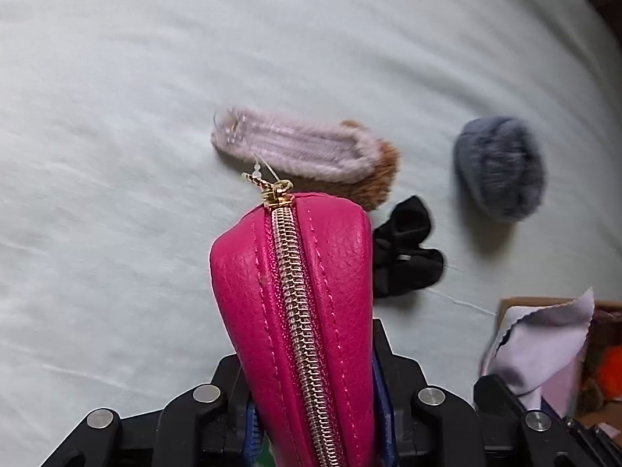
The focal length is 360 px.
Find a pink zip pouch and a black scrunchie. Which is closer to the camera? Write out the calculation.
Pink zip pouch: at (305, 323), depth ≈ 7.9 cm
Black scrunchie: at (405, 247), depth ≈ 23.1 cm
Depths: 7.9 < 23.1
Answer: pink zip pouch
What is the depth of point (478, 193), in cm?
26.3
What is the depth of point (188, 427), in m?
0.067
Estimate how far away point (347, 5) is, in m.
0.248
